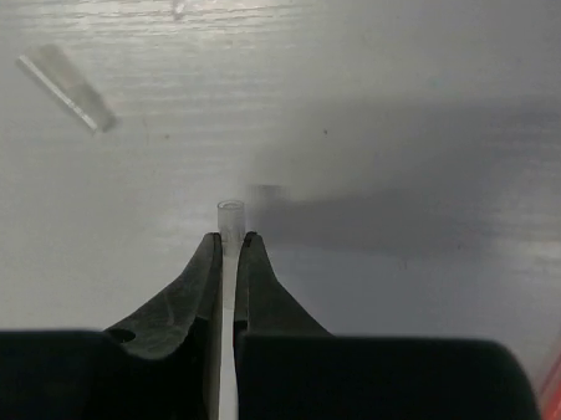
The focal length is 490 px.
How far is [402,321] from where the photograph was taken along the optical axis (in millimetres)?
173

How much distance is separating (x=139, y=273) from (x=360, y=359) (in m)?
0.16

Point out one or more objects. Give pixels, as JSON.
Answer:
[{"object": "small clear tube", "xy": [233, 213]}]

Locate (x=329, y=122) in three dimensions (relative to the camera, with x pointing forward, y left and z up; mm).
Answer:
(151, -15, 27)

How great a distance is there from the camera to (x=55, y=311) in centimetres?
19.2

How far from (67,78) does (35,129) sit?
0.02 meters

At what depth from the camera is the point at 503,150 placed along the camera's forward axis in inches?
5.82

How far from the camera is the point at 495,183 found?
0.497 feet

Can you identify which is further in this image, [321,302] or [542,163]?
[321,302]

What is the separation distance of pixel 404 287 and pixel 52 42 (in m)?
0.14

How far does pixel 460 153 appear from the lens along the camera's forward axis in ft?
0.49

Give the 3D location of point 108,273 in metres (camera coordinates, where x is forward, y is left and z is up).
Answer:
(0.182, 0.065, -0.024)

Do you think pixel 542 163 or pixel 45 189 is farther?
pixel 45 189

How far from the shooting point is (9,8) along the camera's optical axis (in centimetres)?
14.9

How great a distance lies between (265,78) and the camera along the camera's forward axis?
0.486 ft

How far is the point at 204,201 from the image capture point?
0.17m

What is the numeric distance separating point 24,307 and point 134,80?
4.21 inches

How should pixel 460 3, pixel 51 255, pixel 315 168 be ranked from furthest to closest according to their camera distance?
1. pixel 51 255
2. pixel 315 168
3. pixel 460 3
